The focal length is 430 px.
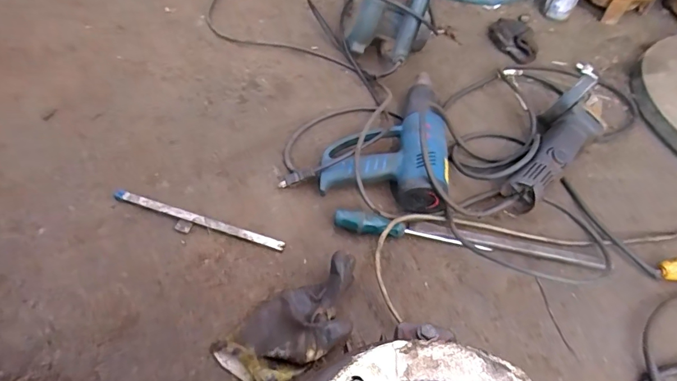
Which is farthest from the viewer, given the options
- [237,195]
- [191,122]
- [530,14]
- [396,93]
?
[530,14]

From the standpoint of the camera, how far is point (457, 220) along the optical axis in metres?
0.615

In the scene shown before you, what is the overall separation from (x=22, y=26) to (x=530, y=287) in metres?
1.030

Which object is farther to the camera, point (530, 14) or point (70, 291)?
point (530, 14)

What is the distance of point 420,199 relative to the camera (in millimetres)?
601

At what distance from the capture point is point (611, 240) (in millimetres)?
617

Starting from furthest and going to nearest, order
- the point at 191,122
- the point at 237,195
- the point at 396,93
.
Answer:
1. the point at 396,93
2. the point at 191,122
3. the point at 237,195

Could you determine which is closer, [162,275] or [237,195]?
[162,275]

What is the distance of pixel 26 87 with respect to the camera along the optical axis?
2.426ft

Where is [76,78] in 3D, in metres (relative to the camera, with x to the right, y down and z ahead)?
(-0.460, -0.195, 0.748)

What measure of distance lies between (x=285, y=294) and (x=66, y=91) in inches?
21.01

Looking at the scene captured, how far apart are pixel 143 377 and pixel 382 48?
64.0 cm

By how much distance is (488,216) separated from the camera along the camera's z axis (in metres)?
0.621

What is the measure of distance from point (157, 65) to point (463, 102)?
0.557 m

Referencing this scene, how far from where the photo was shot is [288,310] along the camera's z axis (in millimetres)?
517

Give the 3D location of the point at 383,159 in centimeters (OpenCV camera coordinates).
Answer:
(6.7, -4.6, 63.7)

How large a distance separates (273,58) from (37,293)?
0.527 m

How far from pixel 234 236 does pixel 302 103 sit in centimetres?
27.9

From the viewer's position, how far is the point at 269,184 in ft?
2.111

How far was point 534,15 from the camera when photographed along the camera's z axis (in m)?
0.926

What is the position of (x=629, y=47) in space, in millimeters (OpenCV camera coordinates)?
(601, -295, 880)

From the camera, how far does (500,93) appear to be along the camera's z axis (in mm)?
791

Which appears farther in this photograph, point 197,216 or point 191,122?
point 191,122
